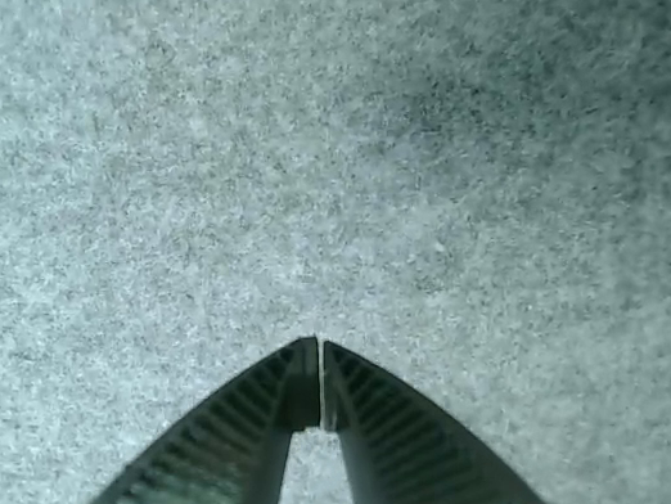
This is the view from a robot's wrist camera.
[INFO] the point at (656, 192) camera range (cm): 17
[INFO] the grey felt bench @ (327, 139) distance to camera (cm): 19
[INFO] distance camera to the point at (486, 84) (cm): 17
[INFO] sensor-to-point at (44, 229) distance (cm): 21
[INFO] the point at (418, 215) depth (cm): 19
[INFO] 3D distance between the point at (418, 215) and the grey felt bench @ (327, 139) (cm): 4
